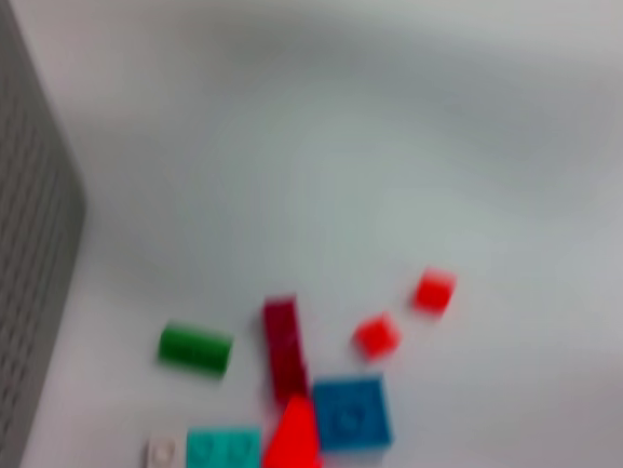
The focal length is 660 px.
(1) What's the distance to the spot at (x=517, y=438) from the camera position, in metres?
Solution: The camera is separated from the spot at (x=517, y=438) by 0.291 metres.
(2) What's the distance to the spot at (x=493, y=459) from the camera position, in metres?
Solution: The camera is separated from the spot at (x=493, y=459) by 0.286 metres.
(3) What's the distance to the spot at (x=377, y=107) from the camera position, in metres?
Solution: The camera is separated from the spot at (x=377, y=107) by 0.383 metres.
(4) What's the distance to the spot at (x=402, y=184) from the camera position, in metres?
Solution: The camera is separated from the spot at (x=402, y=184) by 0.355 metres.
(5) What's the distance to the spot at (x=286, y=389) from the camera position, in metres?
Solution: The camera is separated from the spot at (x=286, y=389) by 0.293 metres.
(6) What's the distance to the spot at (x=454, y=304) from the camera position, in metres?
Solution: The camera is separated from the spot at (x=454, y=304) by 0.319 metres.
